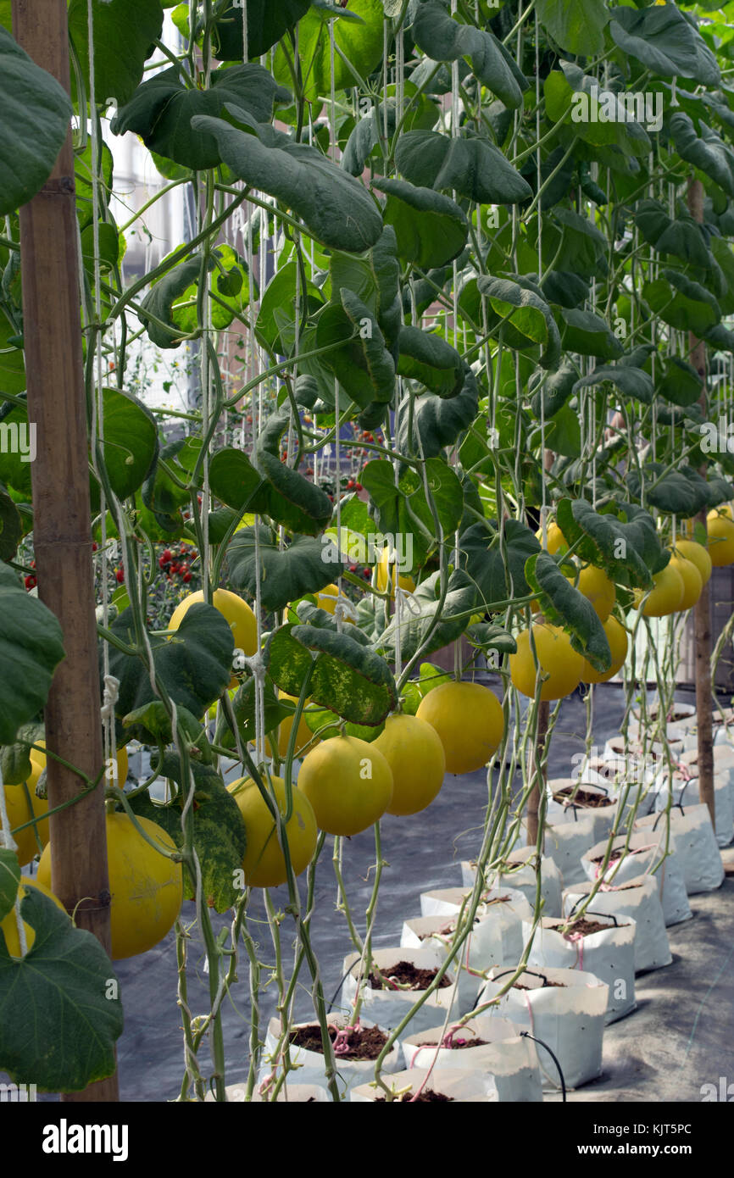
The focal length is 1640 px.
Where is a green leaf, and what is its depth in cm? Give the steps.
Pixel: (301, 183)
Edges: (197, 117), (378, 237)
Span in pixels = sqrt((378 - 197)^2 + (237 - 117)^2) = 217 px
Physical span: about 20.2 cm
Distance = focal length * physical span / span in pixels = 1640 * 20.2 / 217 = 152.7 cm
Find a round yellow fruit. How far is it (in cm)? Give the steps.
Pixel: (136, 885)
Edges: (121, 814), (148, 948)
Span in pixels = sqrt((148 - 121)^2 + (948 - 814)^2) = 137 px
Physical span: about 13.5 cm
Distance = focal length * physical span / span in pixels = 1640 * 13.5 / 137 = 161.6 cm
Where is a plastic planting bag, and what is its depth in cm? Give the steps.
Pixel: (482, 1056)
Edges: (407, 1036), (540, 1071)
Span in pixels = sqrt((540 - 407)^2 + (1071 - 1036)^2) = 138 px
Physical span: about 22.9 cm
Distance = focal length * physical span / span in pixels = 1640 * 22.9 / 138 = 272.1 cm
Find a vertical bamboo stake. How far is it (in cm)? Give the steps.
Pixel: (703, 602)
Edges: (693, 183), (712, 824)
Span in pixels = sqrt((712 - 693)^2 + (824 - 183)^2) = 641 px
Physical span: about 163.3 cm
Distance = focal length * physical span / span in pixels = 1640 * 163.3 / 641 = 417.8 cm
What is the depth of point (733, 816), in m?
4.721
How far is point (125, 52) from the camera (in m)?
1.704
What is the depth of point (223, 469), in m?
1.855
